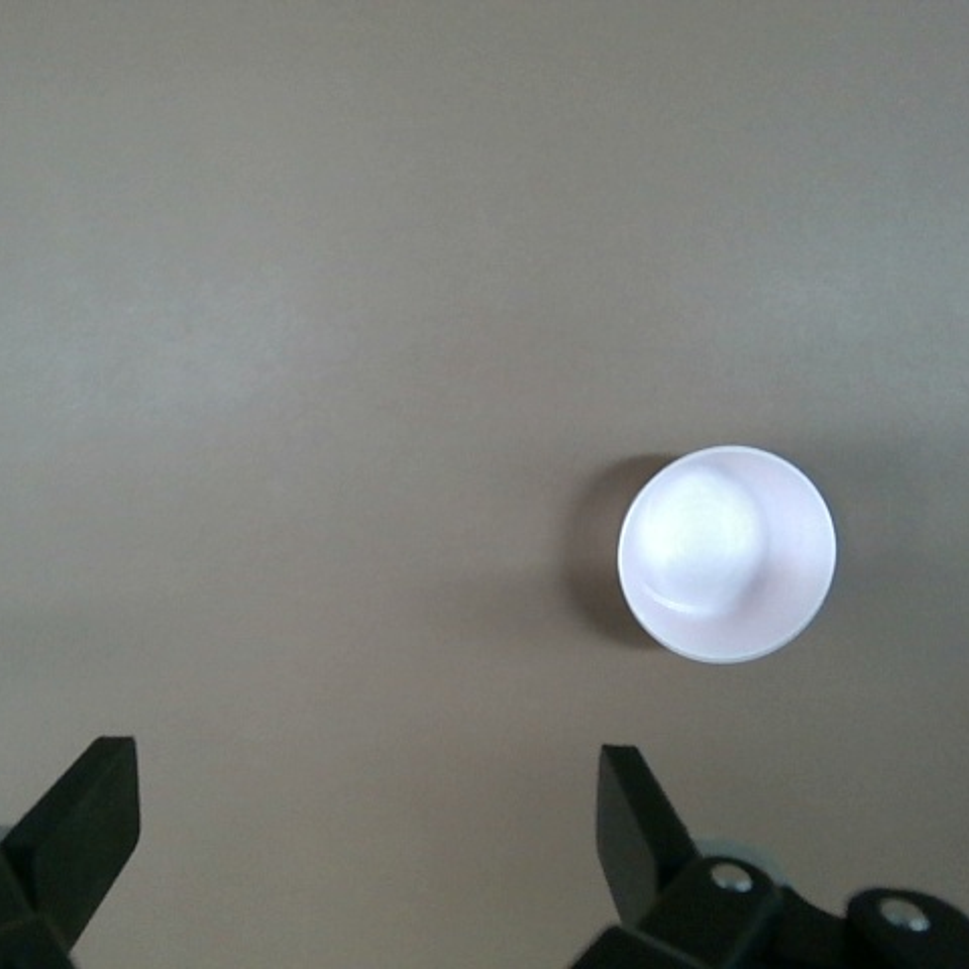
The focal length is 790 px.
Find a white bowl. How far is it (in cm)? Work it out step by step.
Pixel: (727, 544)
Edges: (726, 447), (726, 661)
Apparent size = 661 - 447 = 214 px
True size ≈ 12.0 cm
Depth = focal length * true size / apparent size = 790 * 12.0 / 214 = 44.3 cm
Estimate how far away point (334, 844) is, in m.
0.50
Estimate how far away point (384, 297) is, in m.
0.46
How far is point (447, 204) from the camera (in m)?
0.46
